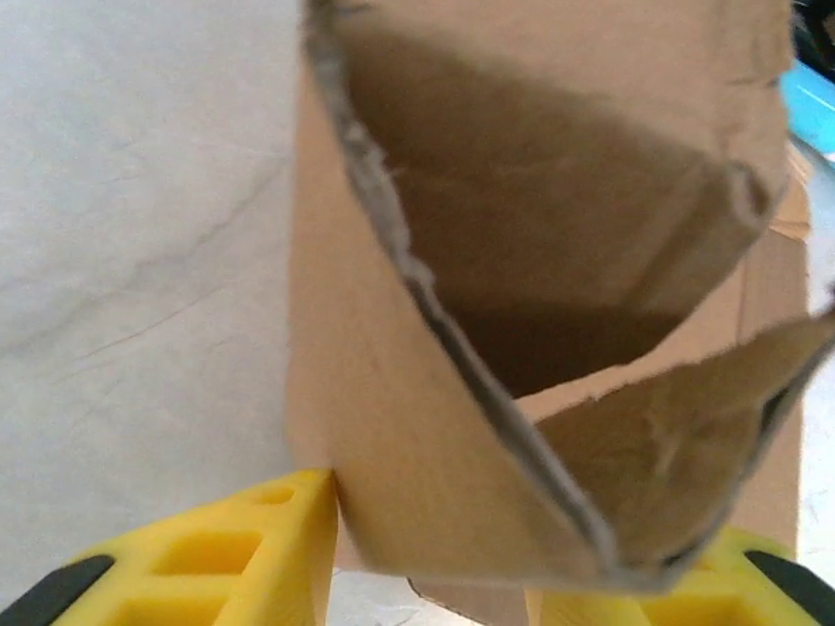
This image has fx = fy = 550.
Give me the in-plane correction for aiming the gripper at the turquoise tube.
Options: 24.5 cm to the left, 2.2 cm up | 24.5 cm to the right, 2.2 cm down | 24.5 cm to the left, 2.2 cm down | 24.5 cm to the right, 2.2 cm up
24.5 cm to the right, 2.2 cm up
Going 46 cm along the direction the fingers point: short of the turquoise tube still?
Options: No | Yes
No
